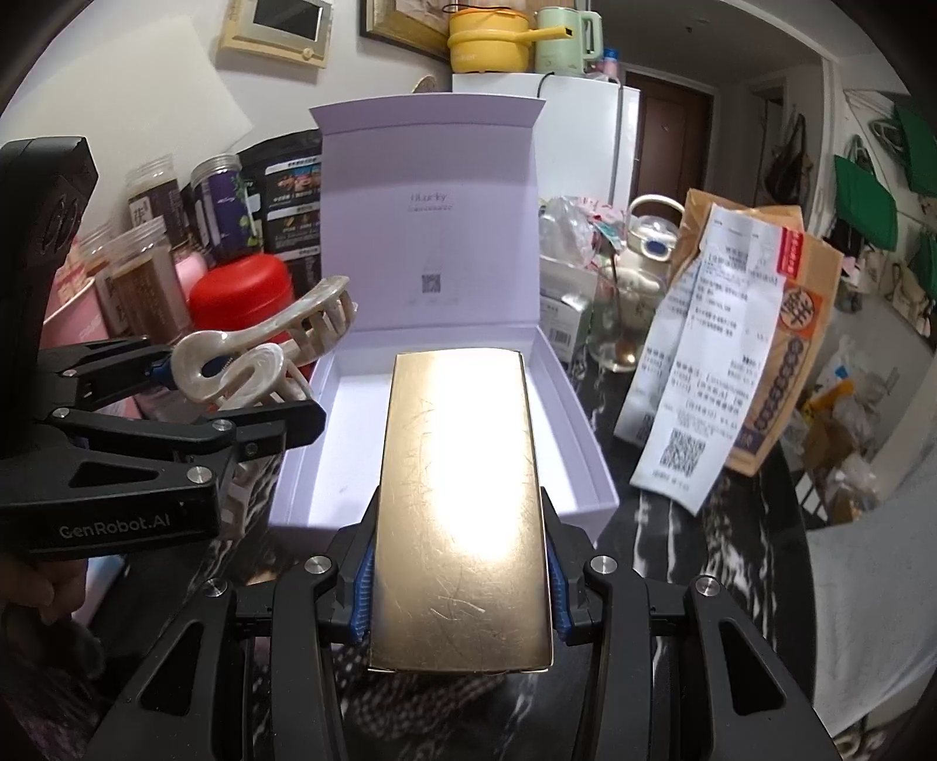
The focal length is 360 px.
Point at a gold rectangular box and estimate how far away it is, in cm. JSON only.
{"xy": [460, 553], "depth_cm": 8.7}
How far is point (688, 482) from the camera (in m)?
0.252
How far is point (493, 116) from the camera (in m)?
0.280
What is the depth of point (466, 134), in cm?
29.6
